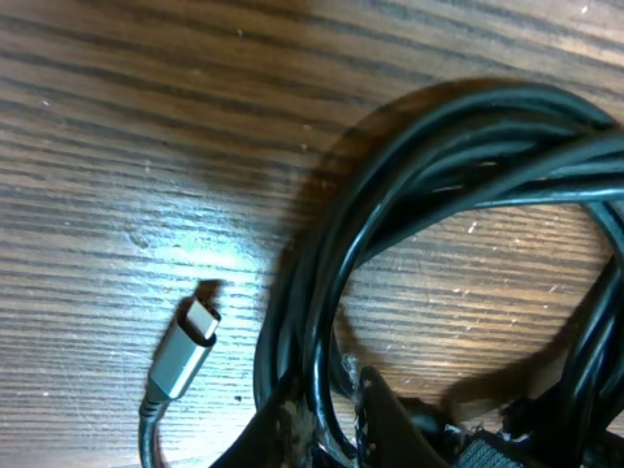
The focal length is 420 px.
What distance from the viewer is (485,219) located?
97 mm

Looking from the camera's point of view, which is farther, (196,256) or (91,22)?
(196,256)

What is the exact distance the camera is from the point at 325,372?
0.316 ft

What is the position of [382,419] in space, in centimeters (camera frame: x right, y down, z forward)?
(1.1, 2.9, 6.6)

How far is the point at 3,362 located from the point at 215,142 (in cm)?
8.1

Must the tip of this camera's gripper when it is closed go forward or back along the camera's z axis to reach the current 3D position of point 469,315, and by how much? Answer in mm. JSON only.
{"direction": "forward", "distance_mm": 20}

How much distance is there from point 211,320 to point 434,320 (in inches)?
2.34

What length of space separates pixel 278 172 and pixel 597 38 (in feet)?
0.217

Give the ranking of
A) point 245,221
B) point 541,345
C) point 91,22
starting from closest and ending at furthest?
point 91,22
point 245,221
point 541,345

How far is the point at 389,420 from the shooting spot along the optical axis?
0.066m

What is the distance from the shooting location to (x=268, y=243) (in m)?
0.096

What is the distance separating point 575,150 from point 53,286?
11.5cm

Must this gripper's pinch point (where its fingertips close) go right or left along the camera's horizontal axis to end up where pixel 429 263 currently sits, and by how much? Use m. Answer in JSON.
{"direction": "right", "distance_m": 0.024}

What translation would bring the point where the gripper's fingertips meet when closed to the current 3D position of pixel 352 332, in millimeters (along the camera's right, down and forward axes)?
(6, -7, 19)

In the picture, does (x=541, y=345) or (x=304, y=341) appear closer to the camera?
(x=304, y=341)

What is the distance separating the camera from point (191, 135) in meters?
0.081

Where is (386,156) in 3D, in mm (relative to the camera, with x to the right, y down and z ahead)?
(15, -15, 82)

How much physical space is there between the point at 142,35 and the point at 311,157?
36 millimetres

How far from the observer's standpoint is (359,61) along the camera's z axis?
0.249 ft

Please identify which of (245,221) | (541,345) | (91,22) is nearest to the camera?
(91,22)

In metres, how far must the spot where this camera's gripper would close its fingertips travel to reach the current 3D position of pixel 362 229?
0.037

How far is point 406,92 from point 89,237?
72 millimetres

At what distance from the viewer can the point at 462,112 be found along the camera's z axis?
0.080 m

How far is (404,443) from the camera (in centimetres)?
5.9

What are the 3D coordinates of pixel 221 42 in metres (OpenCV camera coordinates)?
(-0.015, -0.033, 0.073)

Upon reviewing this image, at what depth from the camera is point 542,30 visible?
0.075 metres

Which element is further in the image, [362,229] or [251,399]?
[251,399]
